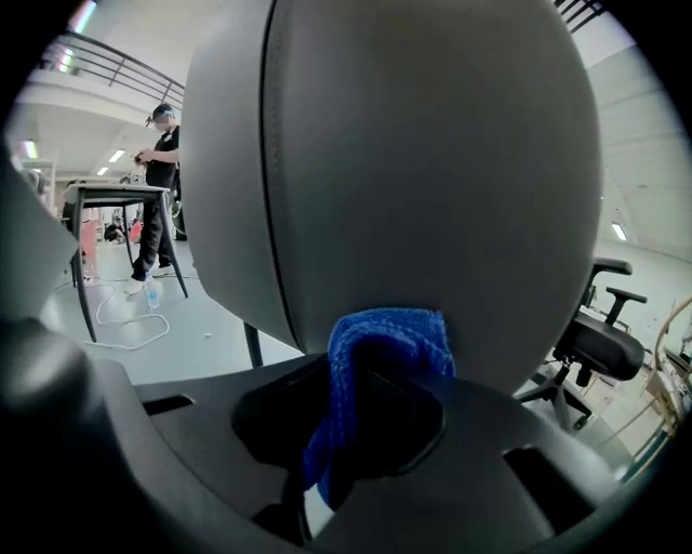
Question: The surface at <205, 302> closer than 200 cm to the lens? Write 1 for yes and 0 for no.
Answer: 1

